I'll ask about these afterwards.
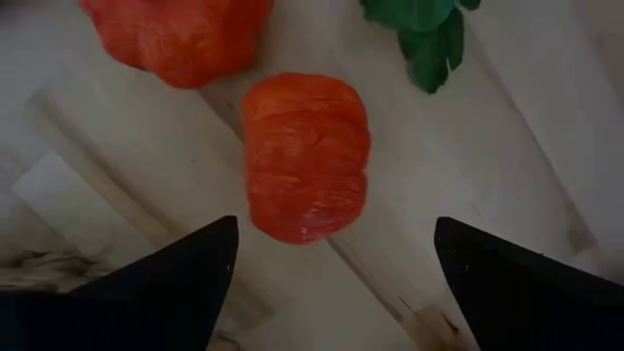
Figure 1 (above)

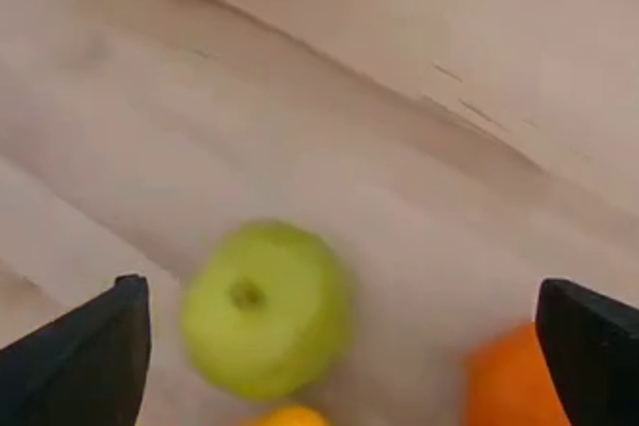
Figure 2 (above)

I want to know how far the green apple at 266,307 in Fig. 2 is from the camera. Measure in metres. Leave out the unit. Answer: 0.25
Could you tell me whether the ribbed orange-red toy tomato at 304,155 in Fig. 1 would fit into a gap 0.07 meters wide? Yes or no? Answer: yes
